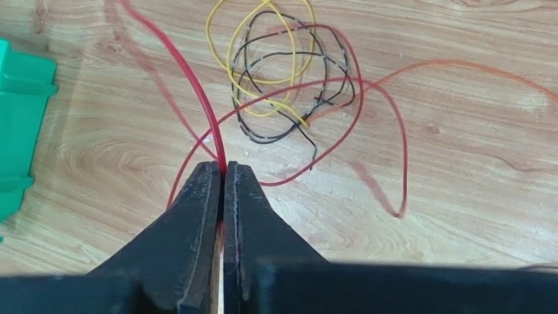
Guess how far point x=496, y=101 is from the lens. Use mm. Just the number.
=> 397
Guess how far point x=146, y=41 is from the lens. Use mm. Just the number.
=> 472
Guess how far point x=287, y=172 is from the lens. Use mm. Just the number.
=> 437
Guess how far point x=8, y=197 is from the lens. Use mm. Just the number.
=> 484
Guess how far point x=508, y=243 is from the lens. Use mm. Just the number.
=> 395
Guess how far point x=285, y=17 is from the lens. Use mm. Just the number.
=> 438
